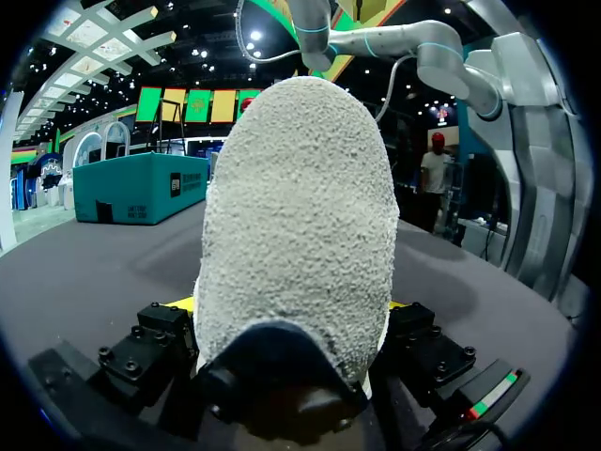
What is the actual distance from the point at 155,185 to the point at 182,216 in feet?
0.36

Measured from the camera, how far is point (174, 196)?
1.305ft

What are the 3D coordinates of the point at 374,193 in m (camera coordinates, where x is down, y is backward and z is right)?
(-0.010, -0.056, 0.024)

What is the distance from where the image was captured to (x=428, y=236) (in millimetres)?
385

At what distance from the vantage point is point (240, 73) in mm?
4389

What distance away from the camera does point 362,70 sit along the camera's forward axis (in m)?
4.01

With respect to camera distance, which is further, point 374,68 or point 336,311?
point 374,68

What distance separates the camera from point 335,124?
5.6 centimetres

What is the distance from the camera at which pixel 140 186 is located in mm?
293

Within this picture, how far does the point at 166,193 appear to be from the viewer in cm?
36.0

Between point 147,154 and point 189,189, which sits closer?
point 147,154

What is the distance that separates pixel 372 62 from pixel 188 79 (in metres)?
5.22

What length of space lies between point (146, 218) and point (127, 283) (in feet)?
0.73

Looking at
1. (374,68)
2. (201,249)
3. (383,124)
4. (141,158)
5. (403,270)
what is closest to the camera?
(403,270)

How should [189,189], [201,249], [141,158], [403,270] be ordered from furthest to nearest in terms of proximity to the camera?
[189,189] > [141,158] > [201,249] > [403,270]

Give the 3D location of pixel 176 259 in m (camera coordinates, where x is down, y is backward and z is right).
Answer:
(0.042, -0.205, -0.140)

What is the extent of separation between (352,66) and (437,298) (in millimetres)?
6112

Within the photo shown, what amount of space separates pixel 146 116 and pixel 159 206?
585.8 cm

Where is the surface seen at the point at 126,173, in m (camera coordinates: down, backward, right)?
(-0.102, -0.279, -0.331)

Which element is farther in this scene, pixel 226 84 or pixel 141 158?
pixel 226 84

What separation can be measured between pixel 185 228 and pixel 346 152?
1.103 feet

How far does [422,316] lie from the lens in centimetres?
6.4

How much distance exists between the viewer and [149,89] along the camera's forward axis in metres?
3.45
